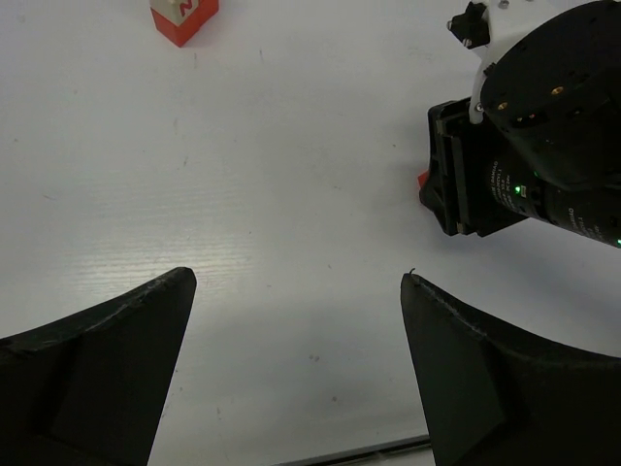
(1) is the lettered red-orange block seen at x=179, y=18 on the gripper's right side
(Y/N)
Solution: N
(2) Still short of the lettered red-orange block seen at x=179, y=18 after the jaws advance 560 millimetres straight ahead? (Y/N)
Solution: N
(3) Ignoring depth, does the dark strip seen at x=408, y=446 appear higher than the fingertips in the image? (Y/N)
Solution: N
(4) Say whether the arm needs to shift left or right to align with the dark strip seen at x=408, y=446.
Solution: right
